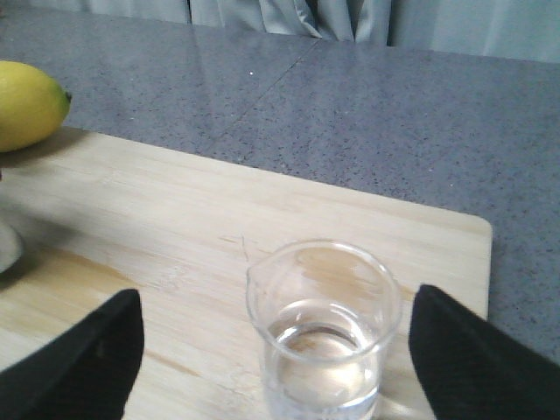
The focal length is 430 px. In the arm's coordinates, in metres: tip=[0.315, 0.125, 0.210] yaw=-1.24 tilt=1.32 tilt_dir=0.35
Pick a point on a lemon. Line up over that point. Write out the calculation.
Lemon: pixel (33, 101)
Going straight down, the gripper lands at: (290, 361)
Error right in the image ≈ -0.171 m
Error up in the image ≈ 0.209 m
Image right, in the arm's axes = (cos(yaw), sin(yaw)) = (cos(-1.24), sin(-1.24)) = (0.325, -0.946)
Image up, in the arm's axes = (-sin(yaw), cos(yaw)) = (0.946, 0.325)
Move = error right × image right + error up × image up = -0.171 × (0.325, -0.946) + 0.209 × (0.946, 0.325) = (0.142, 0.230) m
Target = tip + move = (0.315, 0.125) + (0.142, 0.230) = (0.457, 0.355) m
Distance to move = √(0.142² + 0.230²) = 0.270 m
Lined up before the move (within 0.02 m)? 0.270 ≥ 0.02, so no
